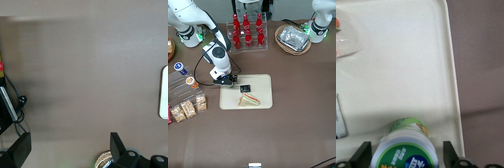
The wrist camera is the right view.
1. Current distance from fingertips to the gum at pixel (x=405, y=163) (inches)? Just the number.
1.6
